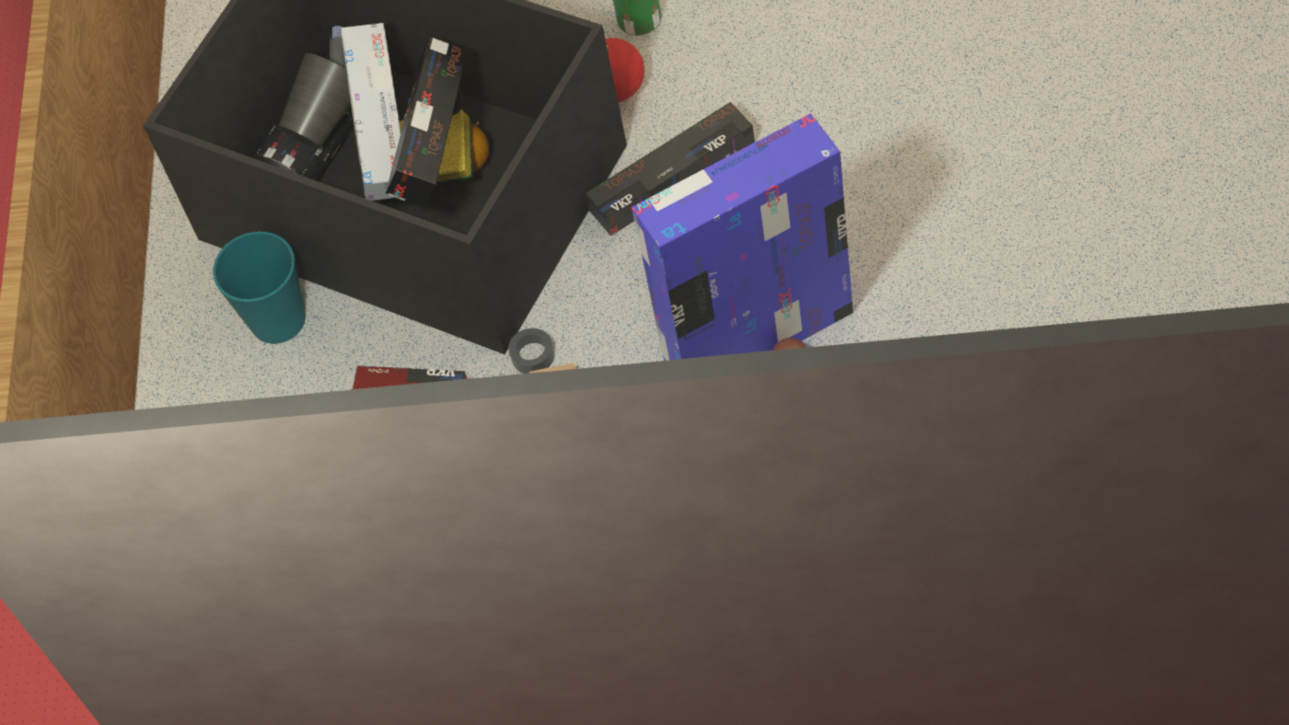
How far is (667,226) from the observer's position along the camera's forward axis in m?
2.405

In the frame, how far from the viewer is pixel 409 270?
8.659 feet

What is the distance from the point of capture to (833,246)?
2.557 meters

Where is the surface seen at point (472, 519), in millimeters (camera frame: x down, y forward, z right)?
(138, 2181, -150)

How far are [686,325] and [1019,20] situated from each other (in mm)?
622

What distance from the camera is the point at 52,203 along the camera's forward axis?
277.7cm

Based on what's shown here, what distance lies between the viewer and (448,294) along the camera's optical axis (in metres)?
2.645

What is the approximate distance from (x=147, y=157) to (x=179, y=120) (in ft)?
1.682

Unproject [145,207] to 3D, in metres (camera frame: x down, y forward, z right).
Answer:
(-0.196, 3.153, -0.633)

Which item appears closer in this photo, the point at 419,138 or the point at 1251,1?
the point at 419,138

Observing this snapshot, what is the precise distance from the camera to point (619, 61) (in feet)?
9.226

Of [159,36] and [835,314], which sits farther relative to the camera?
[159,36]

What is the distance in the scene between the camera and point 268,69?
2.832 metres

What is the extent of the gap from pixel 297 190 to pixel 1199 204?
0.970m

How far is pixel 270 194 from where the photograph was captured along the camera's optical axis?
2642mm

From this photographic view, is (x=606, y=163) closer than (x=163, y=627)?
No

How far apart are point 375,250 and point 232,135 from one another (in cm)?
28.3
